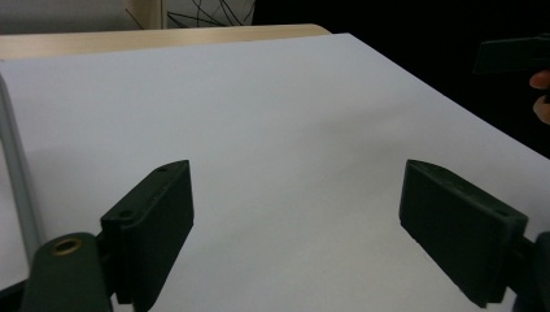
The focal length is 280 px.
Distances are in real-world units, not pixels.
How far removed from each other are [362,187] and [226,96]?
19.6 centimetres

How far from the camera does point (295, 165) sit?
29.6 centimetres

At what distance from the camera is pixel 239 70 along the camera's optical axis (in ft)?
1.333

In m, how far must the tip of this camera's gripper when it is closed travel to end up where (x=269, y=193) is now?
0.153

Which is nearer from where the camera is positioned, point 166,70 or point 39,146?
point 39,146

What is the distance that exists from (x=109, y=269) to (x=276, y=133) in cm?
27.4

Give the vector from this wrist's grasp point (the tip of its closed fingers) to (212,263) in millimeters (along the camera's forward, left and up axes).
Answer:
(91, 55, -71)

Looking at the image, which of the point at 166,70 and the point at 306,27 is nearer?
the point at 166,70

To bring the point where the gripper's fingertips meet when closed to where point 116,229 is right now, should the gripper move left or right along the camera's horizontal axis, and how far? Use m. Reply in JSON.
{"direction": "left", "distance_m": 0.045}

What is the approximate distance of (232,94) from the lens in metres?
0.360

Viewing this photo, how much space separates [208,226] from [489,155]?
0.427 meters

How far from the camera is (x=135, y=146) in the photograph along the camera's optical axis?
0.857 ft

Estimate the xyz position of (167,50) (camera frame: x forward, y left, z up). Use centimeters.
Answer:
(39.6, 14.9, 14.9)

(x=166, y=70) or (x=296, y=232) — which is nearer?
(x=296, y=232)

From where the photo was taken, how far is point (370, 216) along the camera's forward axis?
0.273m

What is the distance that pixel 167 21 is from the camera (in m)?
1.683

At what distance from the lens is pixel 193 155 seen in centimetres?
27.1

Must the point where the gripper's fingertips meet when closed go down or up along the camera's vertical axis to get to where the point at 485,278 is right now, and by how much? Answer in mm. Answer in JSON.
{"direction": "down", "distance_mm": 22}

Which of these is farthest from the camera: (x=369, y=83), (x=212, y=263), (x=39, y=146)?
(x=369, y=83)

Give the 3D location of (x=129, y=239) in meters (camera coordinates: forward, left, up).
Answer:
(0.060, 0.031, -0.018)

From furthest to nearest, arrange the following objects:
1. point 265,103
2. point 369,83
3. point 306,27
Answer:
point 306,27 > point 369,83 > point 265,103

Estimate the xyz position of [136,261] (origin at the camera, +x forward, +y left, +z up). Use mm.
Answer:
(62, 30, -24)

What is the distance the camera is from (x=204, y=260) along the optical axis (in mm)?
203

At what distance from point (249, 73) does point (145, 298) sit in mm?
375

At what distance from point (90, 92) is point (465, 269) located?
344 millimetres

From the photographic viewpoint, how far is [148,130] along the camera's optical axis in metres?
0.279

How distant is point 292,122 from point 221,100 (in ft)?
0.301
